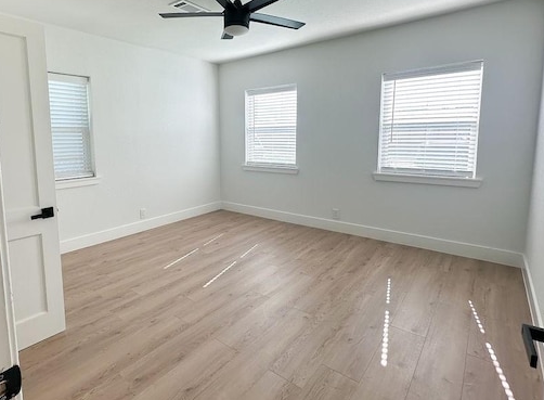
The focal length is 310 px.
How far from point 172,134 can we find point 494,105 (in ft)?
13.3

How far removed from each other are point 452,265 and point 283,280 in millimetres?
1792

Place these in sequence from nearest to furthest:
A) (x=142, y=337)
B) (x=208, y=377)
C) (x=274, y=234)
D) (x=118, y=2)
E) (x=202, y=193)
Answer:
1. (x=208, y=377)
2. (x=142, y=337)
3. (x=118, y=2)
4. (x=274, y=234)
5. (x=202, y=193)

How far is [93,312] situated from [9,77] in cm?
175

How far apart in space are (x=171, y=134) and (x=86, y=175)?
4.56ft

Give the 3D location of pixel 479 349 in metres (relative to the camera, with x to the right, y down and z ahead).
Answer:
(1.31, 0.95, 2.13)

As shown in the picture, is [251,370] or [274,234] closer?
[251,370]

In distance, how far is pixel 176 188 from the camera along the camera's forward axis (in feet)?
16.1

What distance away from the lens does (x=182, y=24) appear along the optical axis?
3.33m

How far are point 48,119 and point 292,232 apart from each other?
3213 mm

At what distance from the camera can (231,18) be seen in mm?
2394

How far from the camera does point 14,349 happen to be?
543 millimetres

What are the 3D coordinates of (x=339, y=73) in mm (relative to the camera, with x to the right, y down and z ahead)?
(887, -1689, 4113)

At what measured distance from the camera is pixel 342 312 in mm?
2501

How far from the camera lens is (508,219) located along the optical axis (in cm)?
333

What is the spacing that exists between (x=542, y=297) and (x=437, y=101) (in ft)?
7.16

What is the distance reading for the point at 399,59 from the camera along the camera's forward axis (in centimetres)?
366

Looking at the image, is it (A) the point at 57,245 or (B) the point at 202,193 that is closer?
(A) the point at 57,245

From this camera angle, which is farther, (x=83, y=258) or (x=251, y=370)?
(x=83, y=258)

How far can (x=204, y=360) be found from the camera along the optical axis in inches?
76.9

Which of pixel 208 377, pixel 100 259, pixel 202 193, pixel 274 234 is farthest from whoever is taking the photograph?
pixel 202 193

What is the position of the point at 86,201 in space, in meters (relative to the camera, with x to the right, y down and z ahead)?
(-2.33, 0.01, 3.78)

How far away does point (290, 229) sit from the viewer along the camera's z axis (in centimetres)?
462
